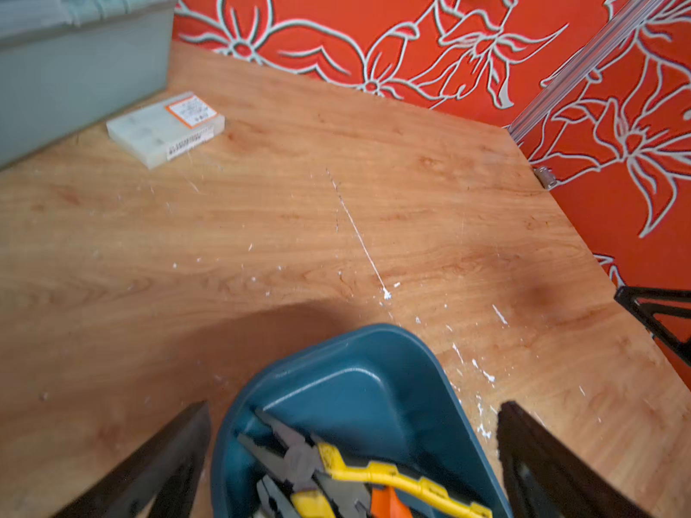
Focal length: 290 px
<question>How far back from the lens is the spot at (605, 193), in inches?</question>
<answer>24.9 inches.</answer>
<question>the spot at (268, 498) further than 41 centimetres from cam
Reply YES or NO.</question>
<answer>NO.</answer>
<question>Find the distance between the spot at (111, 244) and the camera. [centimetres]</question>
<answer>23.2 centimetres.</answer>
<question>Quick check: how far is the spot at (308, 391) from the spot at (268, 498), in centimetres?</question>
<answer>6.8 centimetres.</answer>
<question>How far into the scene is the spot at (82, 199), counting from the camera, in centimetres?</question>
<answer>23.9 centimetres.</answer>
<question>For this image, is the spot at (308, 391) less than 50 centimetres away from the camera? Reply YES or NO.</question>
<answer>YES.</answer>
